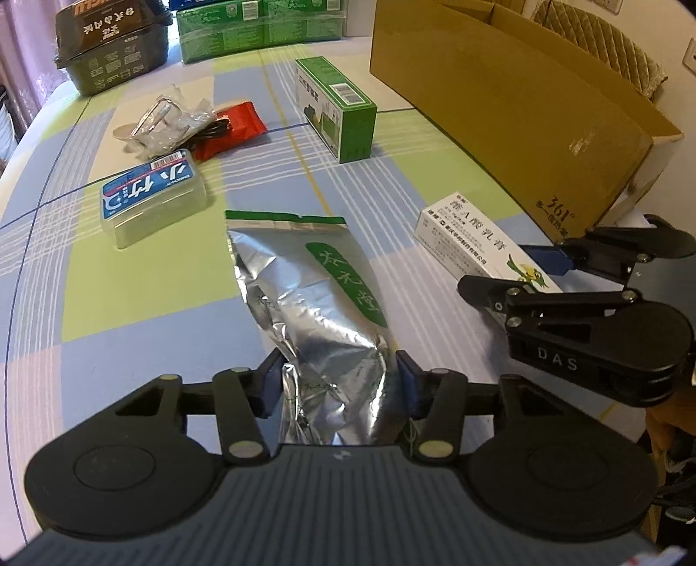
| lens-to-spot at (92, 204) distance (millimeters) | 229 |
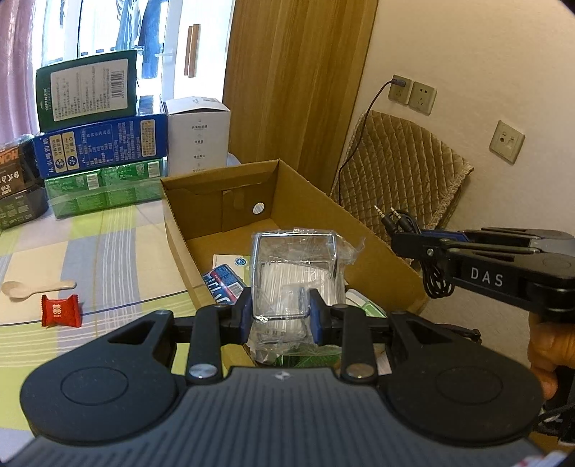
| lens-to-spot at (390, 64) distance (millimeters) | 714 |
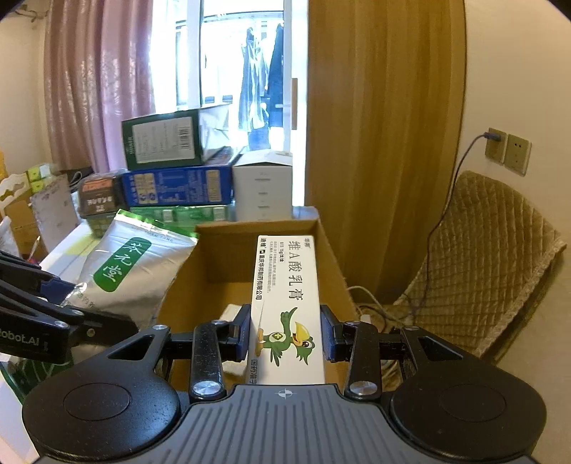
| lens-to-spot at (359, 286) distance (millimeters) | 958 |
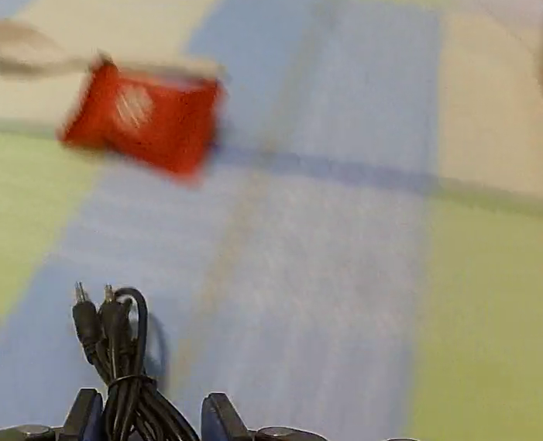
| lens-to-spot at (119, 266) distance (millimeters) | 212 |
